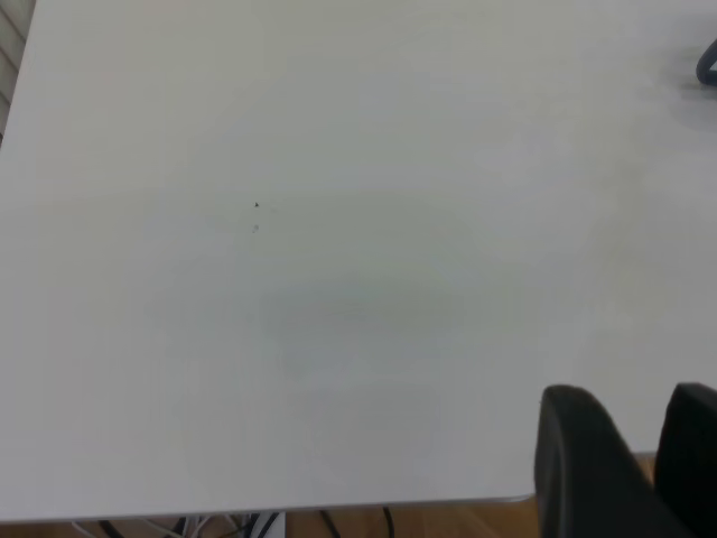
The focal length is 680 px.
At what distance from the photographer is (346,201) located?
0.538 metres

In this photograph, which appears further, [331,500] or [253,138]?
[253,138]

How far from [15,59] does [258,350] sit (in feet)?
1.339

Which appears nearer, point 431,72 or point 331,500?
point 331,500

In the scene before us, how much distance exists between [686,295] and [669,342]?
0.041 metres

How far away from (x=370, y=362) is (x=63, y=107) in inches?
13.51

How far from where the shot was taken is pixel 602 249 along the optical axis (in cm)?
51.6

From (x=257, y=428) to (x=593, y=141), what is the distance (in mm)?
347

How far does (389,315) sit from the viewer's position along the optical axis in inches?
19.51

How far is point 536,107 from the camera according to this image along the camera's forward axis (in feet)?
1.887

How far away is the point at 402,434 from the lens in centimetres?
45.9

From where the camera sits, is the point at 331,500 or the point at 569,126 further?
the point at 569,126

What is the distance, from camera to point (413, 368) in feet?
1.568

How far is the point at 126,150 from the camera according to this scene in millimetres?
562

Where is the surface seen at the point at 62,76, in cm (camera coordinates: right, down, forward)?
(-26.1, -17.3, 59.6)

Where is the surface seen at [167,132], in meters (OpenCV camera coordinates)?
(-0.164, -0.119, 0.569)

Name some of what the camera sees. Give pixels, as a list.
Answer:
- cup (708, 62)

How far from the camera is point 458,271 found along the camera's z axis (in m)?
0.510
